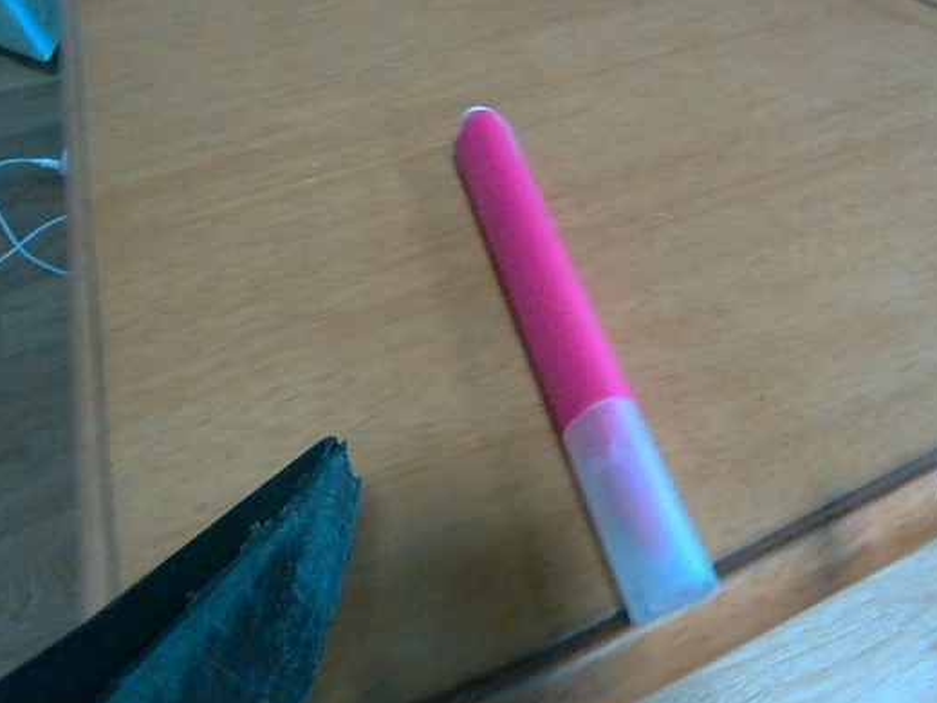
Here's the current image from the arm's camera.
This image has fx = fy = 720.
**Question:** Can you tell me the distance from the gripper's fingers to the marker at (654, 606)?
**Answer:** The distance from the fingertips to the marker at (654, 606) is 1.0 inches.

